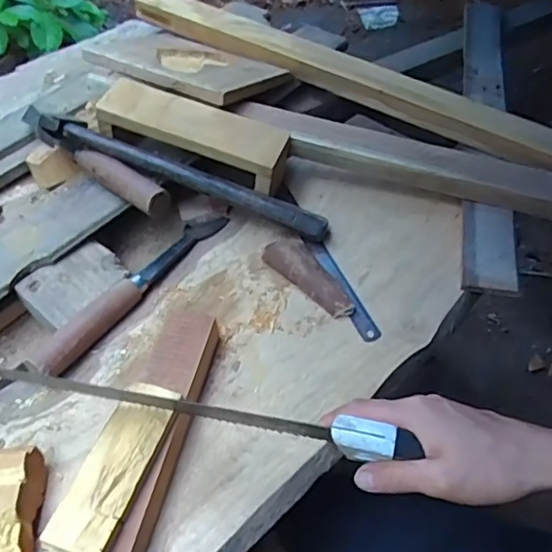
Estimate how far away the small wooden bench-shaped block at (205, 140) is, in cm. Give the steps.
Opposite edges: (95, 103), (285, 166)
True span across the view ~ 22.2 cm
Span in pixels = sqrt((285 - 95)**2 + (166 - 103)**2) = 200 px
Focal length ~ 560 px
Depth = focal length * true span / span in pixels = 560 * 22.2 / 200 = 62.2 cm
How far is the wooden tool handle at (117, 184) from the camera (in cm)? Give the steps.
Opposite edges: (76, 151), (167, 211)
True span across the view ~ 11.6 cm
Span in pixels = sqrt((167 - 76)**2 + (211 - 151)**2) = 109 px
Depth = focal length * true span / span in pixels = 560 * 11.6 / 109 = 59.6 cm
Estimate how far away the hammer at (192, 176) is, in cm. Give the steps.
Opposite edges: (23, 116), (328, 230)
True span across the view ~ 34.9 cm
Span in pixels = sqrt((328 - 23)**2 + (230 - 116)**2) = 326 px
Depth = focal length * true span / span in pixels = 560 * 34.9 / 326 = 60.0 cm
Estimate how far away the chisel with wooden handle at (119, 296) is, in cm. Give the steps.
Opposite edges: (40, 371), (212, 217)
True span across the view ~ 23.8 cm
Span in pixels = sqrt((212 - 40)**2 + (371 - 217)**2) = 231 px
Depth = focal length * true span / span in pixels = 560 * 23.8 / 231 = 57.7 cm
